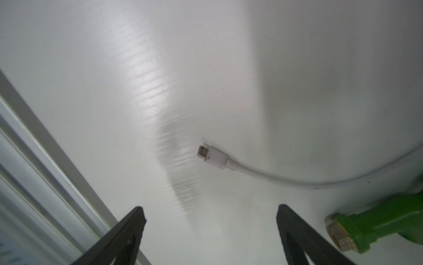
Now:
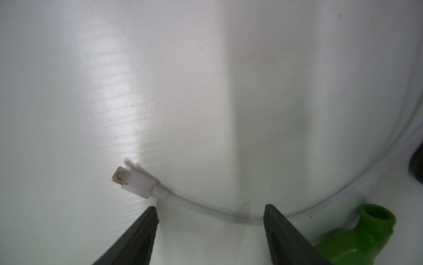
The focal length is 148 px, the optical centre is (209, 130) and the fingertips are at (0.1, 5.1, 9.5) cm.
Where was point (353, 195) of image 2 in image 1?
[419, 160]
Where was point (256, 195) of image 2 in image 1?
[312, 164]
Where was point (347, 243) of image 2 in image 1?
[410, 206]
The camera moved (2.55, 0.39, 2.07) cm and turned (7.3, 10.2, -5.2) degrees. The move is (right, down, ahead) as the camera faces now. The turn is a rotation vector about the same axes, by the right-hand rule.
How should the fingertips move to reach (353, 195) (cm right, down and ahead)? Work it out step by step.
In image 1: (419, 160)
Lens distortion: small
Without the rotation = (419, 160) rotated by (-7.3, -10.2, 5.2) degrees = (357, 187)
Disparity in y = 187 - 195 = -8 px, too small to triangulate
Estimated depth ≈ 12.8 cm
Right of the camera ≈ 12.5 cm
Down from the camera ≈ 5.3 cm
From the fingertips = (right, down, depth) - fingertips = (12.5, 5.3, 12.8) - (0.1, 5.1, 9.5) = (12.4, 0.2, 3.3) cm
Between the fingers? no
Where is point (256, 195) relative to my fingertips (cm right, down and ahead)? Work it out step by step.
In image 1: (312, 164)
Lens distortion: small
Without the rotation = (312, 164) rotated by (-7.3, -10.2, 5.2) degrees = (276, 188)
Disparity in x = 276 - 256 = 20 px
Pixels from centre = 276 - 209 = 67 px
Depth = (focal length * move right - pixels from centre * move ahead) / disparity = (148 * 2.55 - 67 * 2.07) / 20 = (377.4 - 138.69) / 20 = 238.71 / 20 = 11.9 cm
Right of the camera ≈ 3.8 cm
Down from the camera ≈ 4.9 cm
From the fingertips = (right, down, depth) - fingertips = (3.8, 4.9, 11.9) - (0.1, 5.1, 9.5) = (3.7, -0.2, 2.4) cm
Between the fingers? no
